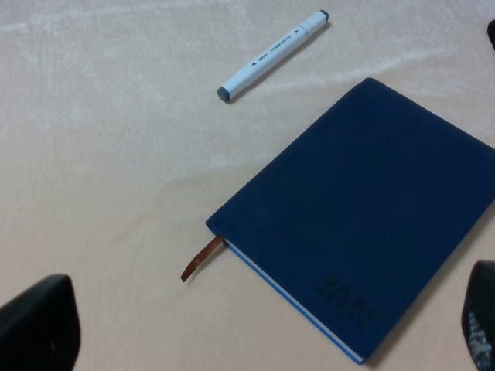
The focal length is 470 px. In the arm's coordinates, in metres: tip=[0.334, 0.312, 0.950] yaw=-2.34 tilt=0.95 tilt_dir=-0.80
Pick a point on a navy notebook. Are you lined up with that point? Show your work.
Navy notebook: pixel (359, 221)
Going straight down, the gripper lands: below the image
Gap right in the image ≈ 0.088 m
Gap up in the image ≈ 0.127 m
Image right, in the arm's axes = (cos(yaw), sin(yaw)) = (cos(-2.34), sin(-2.34)) = (-0.696, -0.718)
Image up, in the arm's axes = (-sin(yaw), cos(yaw)) = (0.718, -0.696)
Move = gap right * image right + gap up * image up = 0.088 * (-0.696, -0.718) + 0.127 * (0.718, -0.696) = (0.030, -0.152) m
New position = tip + move = (0.334, 0.312) + (0.030, -0.152) = (0.364, 0.160) m
Distance to move = sqrt(0.030^2 + (-0.152)^2) = 0.155 m
Lined up (within 0.02 m)? 0.155 >= 0.02, so no
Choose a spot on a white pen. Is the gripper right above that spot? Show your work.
White pen: pixel (271, 54)
Going straight down, the gripper lands: below the image
Gap right in the image ≈ 0.027 m
Gap up in the image ≈ 0.304 m
Image right, in the arm's axes = (cos(yaw), sin(yaw)) = (cos(-2.34), sin(-2.34)) = (-0.696, -0.718)
Image up, in the arm's axes = (-sin(yaw), cos(yaw)) = (0.718, -0.696)
Move = gap right * image right + gap up * image up = 0.027 * (-0.696, -0.718) + 0.304 * (0.718, -0.696) = (0.199, -0.231) m
New position = tip + move = (0.334, 0.312) + (0.199, -0.231) = (0.533, 0.081) m
Distance to move = sqrt(0.199^2 + (-0.231)^2) = 0.305 m
Lined up (within 0.02 m)? 0.305 >= 0.02, so no
